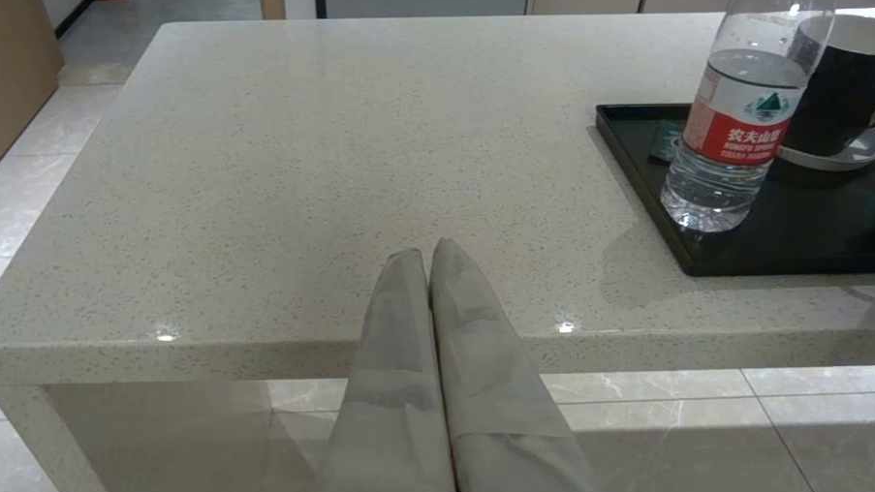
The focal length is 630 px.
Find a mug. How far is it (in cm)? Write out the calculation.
Pixel: (874, 51)
Opposite edges: (862, 132), (871, 17)
Size in the image = √((871 - 862)² + (132 - 17)²) = 115 px
True size ≈ 9.5 cm
Depth = focal length · true size / size in the image = 630 · 9.5 / 115 = 52.0 cm
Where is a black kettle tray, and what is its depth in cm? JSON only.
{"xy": [818, 226], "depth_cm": 49.4}
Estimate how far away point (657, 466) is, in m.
1.31
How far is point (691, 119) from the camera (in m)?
0.45
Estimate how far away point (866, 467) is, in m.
1.30
